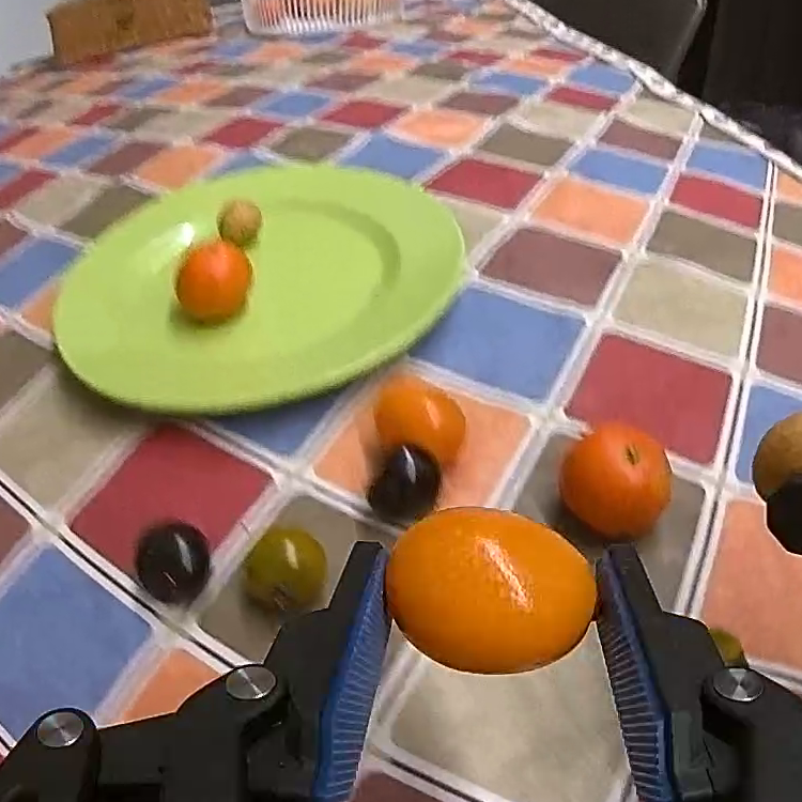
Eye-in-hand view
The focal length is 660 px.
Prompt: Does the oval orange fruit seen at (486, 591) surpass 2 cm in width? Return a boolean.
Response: True

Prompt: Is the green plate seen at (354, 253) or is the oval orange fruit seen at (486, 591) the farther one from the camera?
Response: The green plate

